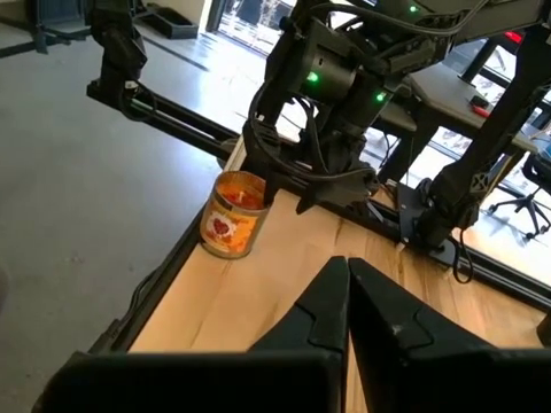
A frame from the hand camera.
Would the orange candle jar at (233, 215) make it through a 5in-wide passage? yes
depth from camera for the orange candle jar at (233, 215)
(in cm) 44.0cm
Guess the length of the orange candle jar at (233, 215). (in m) 0.114m
